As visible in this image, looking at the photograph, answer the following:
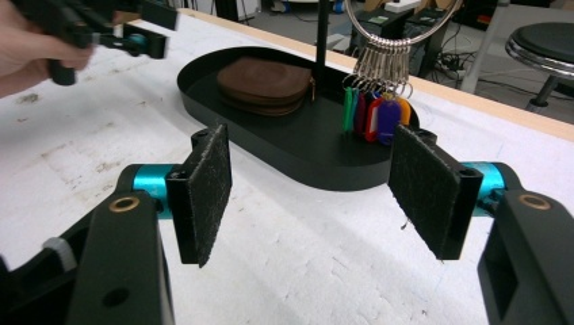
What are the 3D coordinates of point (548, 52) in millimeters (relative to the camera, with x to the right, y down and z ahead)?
(667, -282, 741)

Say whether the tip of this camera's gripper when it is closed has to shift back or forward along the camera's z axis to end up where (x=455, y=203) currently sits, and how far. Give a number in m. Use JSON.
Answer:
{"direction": "back", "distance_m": 0.039}

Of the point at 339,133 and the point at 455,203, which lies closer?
the point at 455,203

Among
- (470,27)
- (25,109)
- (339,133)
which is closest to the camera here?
(339,133)

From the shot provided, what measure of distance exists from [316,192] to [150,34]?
0.209 meters

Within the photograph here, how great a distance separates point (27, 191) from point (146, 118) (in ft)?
0.434

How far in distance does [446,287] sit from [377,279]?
4.4 centimetres

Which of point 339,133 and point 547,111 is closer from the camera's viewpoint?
point 339,133

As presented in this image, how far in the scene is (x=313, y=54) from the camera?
19.33 inches

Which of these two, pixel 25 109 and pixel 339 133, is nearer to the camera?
pixel 339 133

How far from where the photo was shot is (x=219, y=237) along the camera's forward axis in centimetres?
22.2

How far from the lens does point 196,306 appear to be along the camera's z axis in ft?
0.609

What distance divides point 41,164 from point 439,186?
352mm

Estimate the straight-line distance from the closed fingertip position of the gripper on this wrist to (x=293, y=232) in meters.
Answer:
0.121

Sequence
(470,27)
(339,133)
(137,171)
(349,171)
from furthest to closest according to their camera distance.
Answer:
(470,27) > (339,133) > (349,171) > (137,171)

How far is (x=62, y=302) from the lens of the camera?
2.43 inches

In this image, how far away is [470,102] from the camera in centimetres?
38.3

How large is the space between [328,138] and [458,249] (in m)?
0.230

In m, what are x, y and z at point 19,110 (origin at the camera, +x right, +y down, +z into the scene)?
(-0.331, -0.066, 0.362)

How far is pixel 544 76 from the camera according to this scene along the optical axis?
1619 millimetres

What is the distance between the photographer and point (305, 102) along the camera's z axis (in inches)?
14.04

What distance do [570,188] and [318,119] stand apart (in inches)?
9.14

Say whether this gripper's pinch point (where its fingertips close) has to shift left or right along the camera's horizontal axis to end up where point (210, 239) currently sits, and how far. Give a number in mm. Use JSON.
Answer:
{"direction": "left", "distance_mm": 33}

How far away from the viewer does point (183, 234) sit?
82 mm

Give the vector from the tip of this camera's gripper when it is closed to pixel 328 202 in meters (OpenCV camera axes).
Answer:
(0.026, 0.024, 0.133)

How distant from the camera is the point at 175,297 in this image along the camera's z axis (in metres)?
0.190

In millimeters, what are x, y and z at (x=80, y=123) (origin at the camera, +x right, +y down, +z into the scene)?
(-239, -46, 339)
